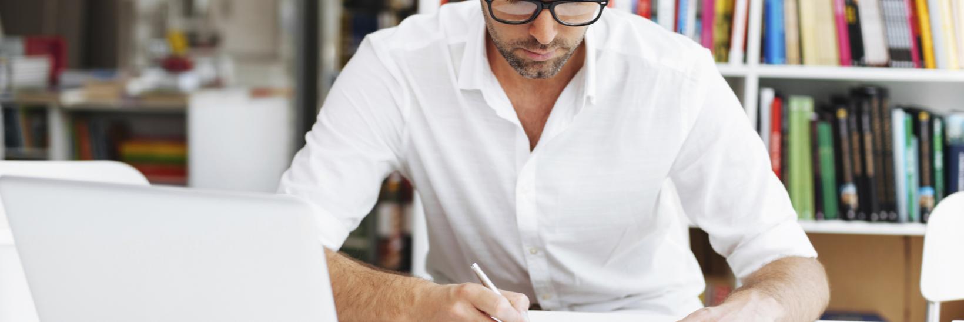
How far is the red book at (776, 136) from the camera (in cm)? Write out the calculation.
Opposite edges: (775, 96), (775, 174)
Actual size ≈ 19.5 cm
Size in the image = 174 − 96 = 78 px
Focal length ≈ 840 px
Distance = focal length × actual size ÷ size in the image = 840 × 19.5 ÷ 78 = 210.0 cm
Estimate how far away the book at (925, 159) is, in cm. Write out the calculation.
Opposite edges: (922, 110), (926, 220)
Actual size ≈ 27.4 cm
Size in the image = √((926 − 922)² + (220 − 110)²) = 110 px
Distance = focal length × actual size ÷ size in the image = 840 × 27.4 ÷ 110 = 209.2 cm
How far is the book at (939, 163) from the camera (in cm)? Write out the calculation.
Opposite edges: (938, 115), (938, 201)
Actual size ≈ 21.3 cm
Size in the image = 201 − 115 = 86 px
Distance = focal length × actual size ÷ size in the image = 840 × 21.3 ÷ 86 = 208.0 cm
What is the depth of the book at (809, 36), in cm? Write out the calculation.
Opposite edges: (807, 0), (812, 65)
Actual size ≈ 16.4 cm
Size in the image = √((812 − 807)² + (65 − 0)²) = 65 px
Distance = focal length × actual size ÷ size in the image = 840 × 16.4 ÷ 65 = 211.9 cm
